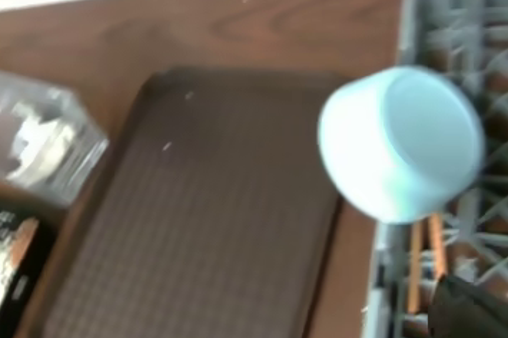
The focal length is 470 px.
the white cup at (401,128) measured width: 0.115 meters.
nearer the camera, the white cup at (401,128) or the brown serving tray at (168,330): The white cup.
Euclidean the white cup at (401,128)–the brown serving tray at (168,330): 0.301 meters.
